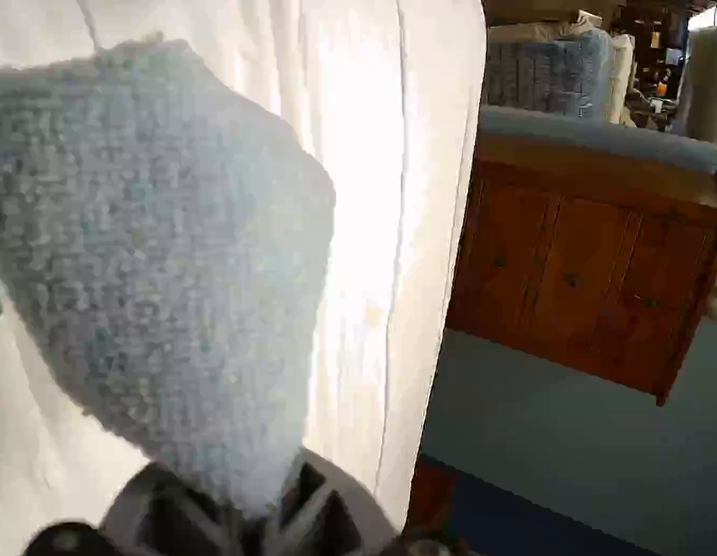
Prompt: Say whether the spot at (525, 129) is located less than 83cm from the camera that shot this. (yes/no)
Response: No.

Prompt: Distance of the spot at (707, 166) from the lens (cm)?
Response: 175.0cm.

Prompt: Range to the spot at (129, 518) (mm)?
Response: 77mm.

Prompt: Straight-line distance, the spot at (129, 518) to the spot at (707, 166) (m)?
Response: 2.097m.

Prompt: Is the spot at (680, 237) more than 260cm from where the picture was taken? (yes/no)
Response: No.

